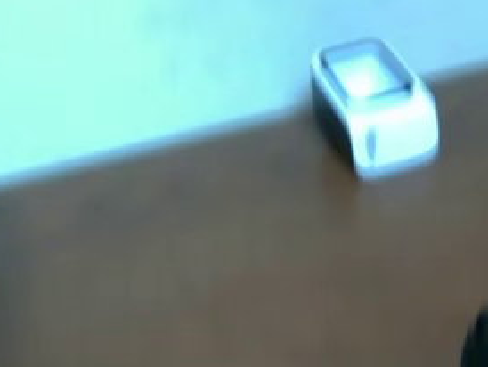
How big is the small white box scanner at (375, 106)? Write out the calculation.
Actual size ≈ 11.0 cm
Opposite edges: (318, 121), (430, 93)
Size in pixels = √((430 - 318)² + (121 - 93)²) = 115 px
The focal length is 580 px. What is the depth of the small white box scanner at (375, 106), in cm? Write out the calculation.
Distance = focal length × actual size / size in pixels = 580 × 11.0 / 115 = 55.5 cm
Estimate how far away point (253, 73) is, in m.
0.667
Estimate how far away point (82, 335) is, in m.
0.435
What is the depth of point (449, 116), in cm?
62.0
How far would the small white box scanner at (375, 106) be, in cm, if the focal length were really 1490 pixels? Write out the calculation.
Distance = focal length × actual size / size in pixels = 1490 × 11.0 / 115 = 142.5 cm
